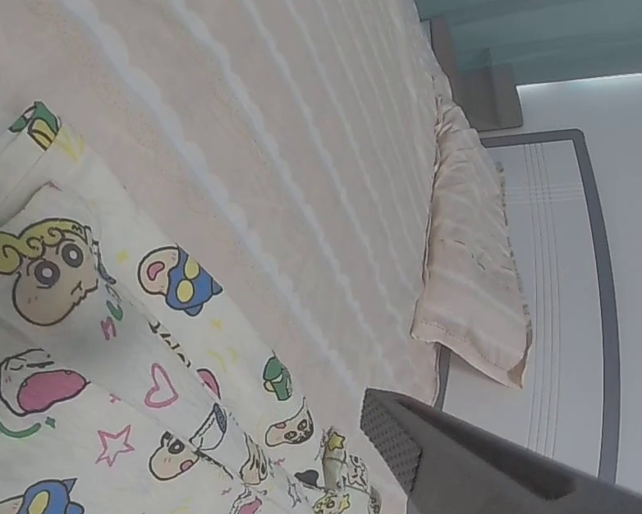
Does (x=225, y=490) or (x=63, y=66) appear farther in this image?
(x=225, y=490)

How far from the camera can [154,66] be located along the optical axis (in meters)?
0.208

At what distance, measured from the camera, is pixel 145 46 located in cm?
20.2

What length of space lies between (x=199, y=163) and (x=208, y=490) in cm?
20.8

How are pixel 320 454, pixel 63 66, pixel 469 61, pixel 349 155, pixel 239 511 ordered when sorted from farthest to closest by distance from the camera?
pixel 469 61 > pixel 349 155 > pixel 320 454 > pixel 239 511 > pixel 63 66

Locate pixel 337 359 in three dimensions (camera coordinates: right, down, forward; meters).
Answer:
(0.019, 0.107, 0.463)

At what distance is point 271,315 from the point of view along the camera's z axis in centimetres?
33.4

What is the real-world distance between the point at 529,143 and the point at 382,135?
1066mm

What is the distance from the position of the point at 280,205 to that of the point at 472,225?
770 millimetres

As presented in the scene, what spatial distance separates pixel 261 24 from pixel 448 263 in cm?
69.2

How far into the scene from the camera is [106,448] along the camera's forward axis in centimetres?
17.7

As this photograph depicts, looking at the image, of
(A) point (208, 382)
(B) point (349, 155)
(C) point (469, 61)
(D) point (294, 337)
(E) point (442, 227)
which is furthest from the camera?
(C) point (469, 61)

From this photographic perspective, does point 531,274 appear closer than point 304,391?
No

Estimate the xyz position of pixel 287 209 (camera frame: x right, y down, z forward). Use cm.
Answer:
(-2.7, -3.8, 35.4)

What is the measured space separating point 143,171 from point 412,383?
76.9 cm

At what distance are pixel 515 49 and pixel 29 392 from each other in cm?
194.2

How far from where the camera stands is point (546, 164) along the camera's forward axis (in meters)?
1.407

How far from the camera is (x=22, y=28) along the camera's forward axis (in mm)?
134

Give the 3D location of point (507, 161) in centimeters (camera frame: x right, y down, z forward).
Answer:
(64.5, -29.9, 145.5)

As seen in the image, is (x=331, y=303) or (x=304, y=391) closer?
(x=304, y=391)

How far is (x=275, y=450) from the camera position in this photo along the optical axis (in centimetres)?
34.5

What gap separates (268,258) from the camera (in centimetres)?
32.7

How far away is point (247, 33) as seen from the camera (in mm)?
302
